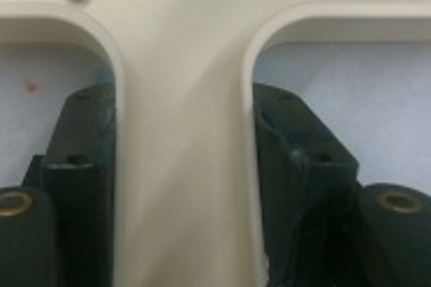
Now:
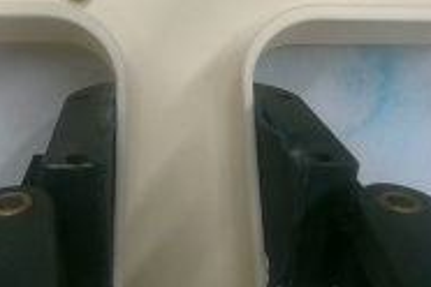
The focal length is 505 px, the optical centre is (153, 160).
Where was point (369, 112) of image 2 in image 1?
hidden
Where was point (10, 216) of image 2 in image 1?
on the gripper
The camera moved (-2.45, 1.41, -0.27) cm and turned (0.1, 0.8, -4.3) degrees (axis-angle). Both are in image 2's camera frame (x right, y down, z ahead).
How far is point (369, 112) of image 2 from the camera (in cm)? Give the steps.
In image 1: hidden, so can't triangulate
Depth by eye ≈ 11.4 cm
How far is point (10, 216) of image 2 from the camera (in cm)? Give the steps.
In image 1: it moves with the camera, so can't triangulate
Depth by eye ≈ 5.6 cm
